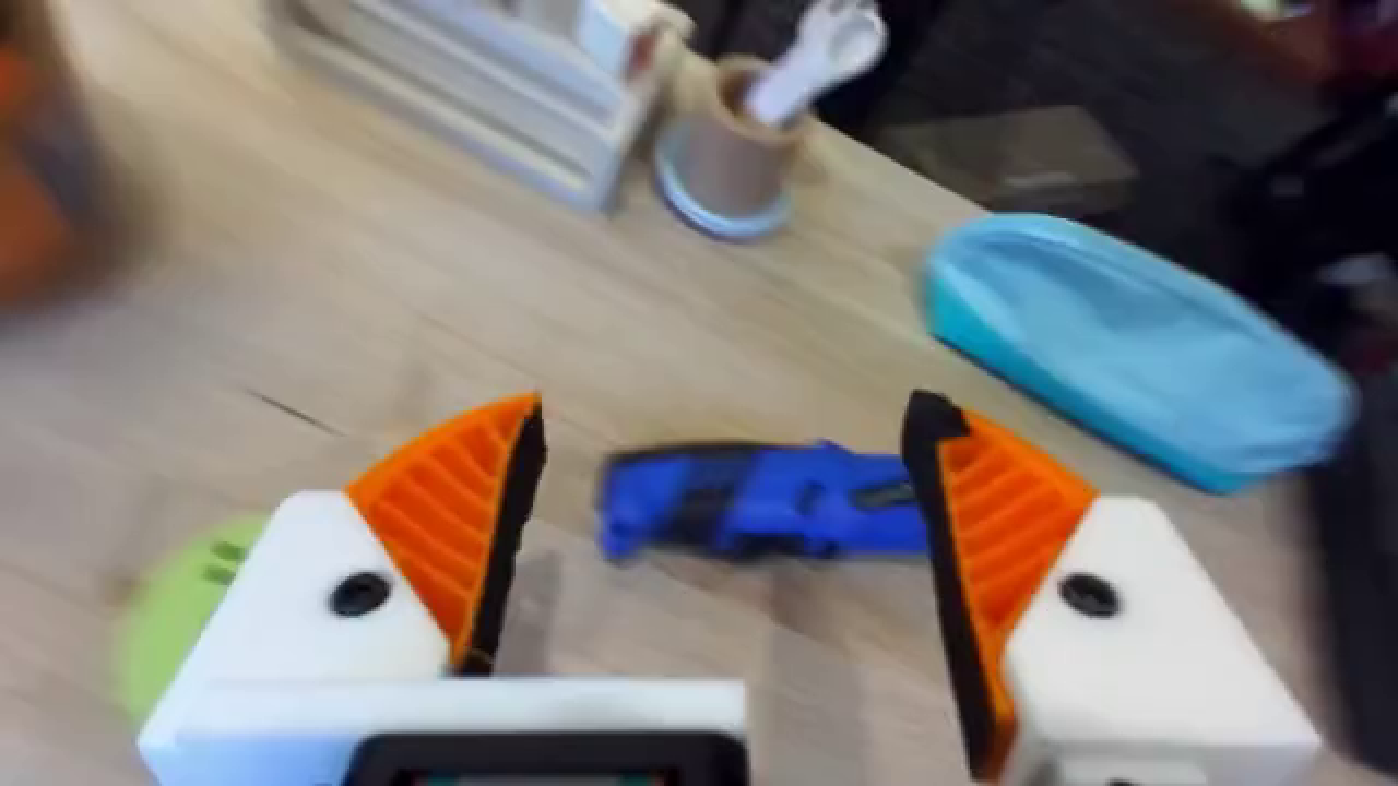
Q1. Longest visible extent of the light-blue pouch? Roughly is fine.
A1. 242 millimeters

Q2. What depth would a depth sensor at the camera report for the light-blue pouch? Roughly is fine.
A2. 429 millimeters

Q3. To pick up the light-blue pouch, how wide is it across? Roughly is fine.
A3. 104 millimeters

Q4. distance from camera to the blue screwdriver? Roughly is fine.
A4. 338 millimeters

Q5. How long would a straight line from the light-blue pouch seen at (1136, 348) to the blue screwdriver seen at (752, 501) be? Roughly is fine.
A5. 240 millimeters

